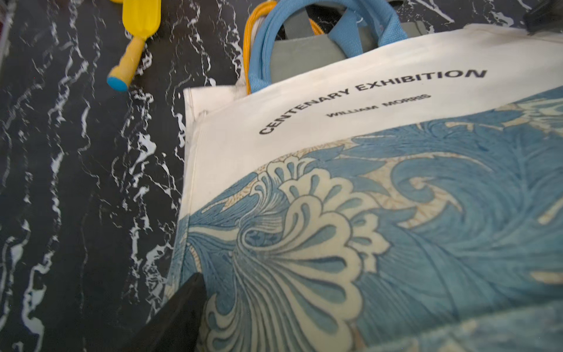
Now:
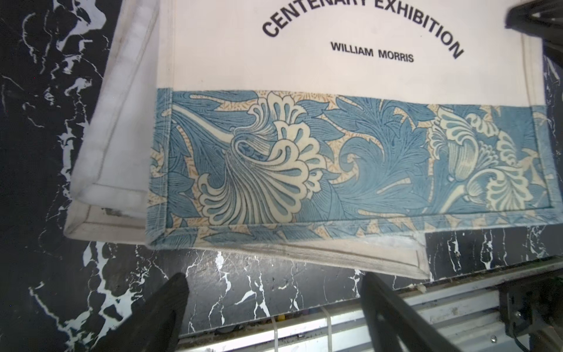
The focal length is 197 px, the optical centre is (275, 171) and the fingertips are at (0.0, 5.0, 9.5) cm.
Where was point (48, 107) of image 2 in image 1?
[124, 212]
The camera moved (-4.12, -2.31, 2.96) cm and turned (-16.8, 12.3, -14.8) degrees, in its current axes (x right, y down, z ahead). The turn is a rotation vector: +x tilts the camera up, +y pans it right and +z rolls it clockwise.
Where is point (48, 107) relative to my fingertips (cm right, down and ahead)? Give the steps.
Same point in image 1: (124, 212)
Lens distortion: small
Corrected for the turn = (124, 212) rotated by (16.8, -12.3, 14.8) degrees = (41, 101)
Parallax in x = 41 - 48 = -7 px, too small to triangulate
Depth by eye ≈ 17.4 cm
Right of the camera ≈ -20.1 cm
Down from the camera ≈ -5.3 cm
Offset = (right, down, depth) - fingertips = (-20.1, -5.3, 17.4) - (0.0, 5.0, 9.5) = (-20.1, -10.3, 7.9) cm
Between the fingers? no
